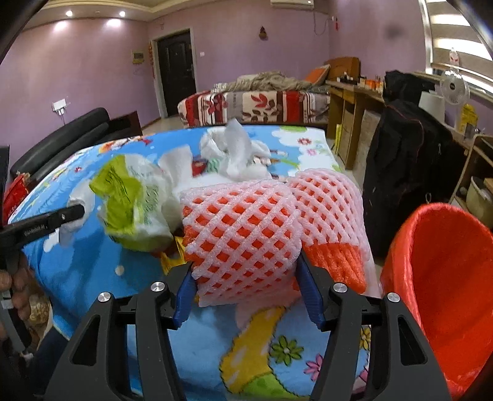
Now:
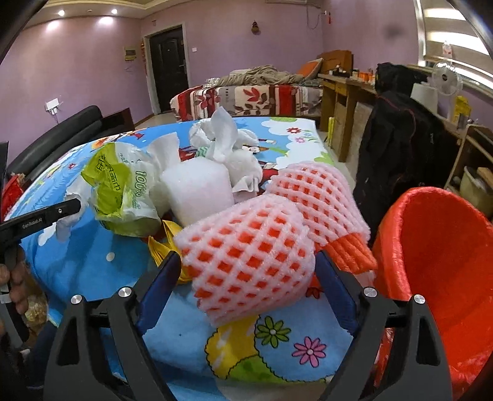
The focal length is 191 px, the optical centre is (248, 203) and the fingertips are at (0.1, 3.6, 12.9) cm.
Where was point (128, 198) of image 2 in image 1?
[140, 214]
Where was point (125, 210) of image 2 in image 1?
[137, 227]
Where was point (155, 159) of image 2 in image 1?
[167, 172]
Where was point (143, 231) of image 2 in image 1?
[154, 246]
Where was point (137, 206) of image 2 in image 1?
[149, 222]
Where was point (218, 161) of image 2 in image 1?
[232, 177]
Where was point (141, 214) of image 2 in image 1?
[153, 232]
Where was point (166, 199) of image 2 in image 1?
[179, 215]
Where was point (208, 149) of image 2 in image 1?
[220, 162]
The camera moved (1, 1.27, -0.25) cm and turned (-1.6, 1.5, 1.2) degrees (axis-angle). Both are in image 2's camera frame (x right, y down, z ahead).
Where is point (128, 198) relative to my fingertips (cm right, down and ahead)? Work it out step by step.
In image 1: (140, 214)
Lens distortion: too large to triangulate
Estimated depth ≈ 15.5 cm
Right of the camera ≈ -11.4 cm
Down from the camera ≈ -0.5 cm
Offset = (right, down, depth) − fingertips = (-11.4, -0.5, 15.5) − (0.1, 3.6, 12.9) = (-11.5, -4.1, 2.6) cm
Is that point where the fingertips would close? no
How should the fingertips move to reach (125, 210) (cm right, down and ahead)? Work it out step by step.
In image 1: (137, 227)
Lens distortion: too large to triangulate
Estimated depth ≈ 14.1 cm
Right of the camera ≈ -10.7 cm
Down from the camera ≈ 0.6 cm
Offset = (right, down, depth) − fingertips = (-10.7, 0.6, 14.1) − (0.1, 3.6, 12.9) = (-10.8, -3.0, 1.2) cm
Is that point where the fingertips would close? no
